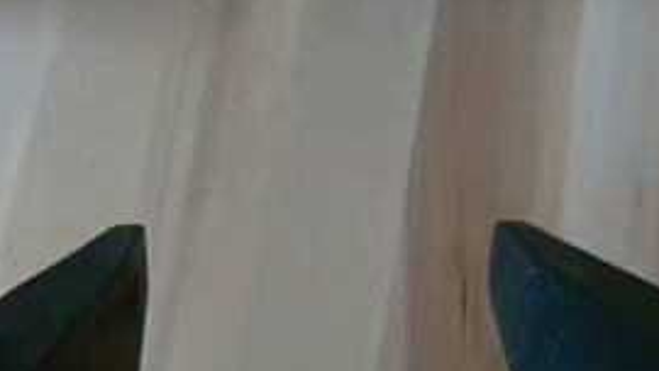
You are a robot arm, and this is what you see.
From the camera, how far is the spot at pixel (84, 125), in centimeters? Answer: Roughly 26.9 centimeters
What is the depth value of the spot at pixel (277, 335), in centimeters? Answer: Roughly 24.1 centimeters
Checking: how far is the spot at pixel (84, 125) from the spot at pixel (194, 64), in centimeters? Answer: Roughly 4.5 centimeters
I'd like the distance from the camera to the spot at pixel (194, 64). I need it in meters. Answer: Roughly 0.265 meters
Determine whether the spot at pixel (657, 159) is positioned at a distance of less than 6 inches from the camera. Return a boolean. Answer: False
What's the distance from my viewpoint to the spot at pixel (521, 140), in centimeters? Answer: Roughly 23.8 centimeters
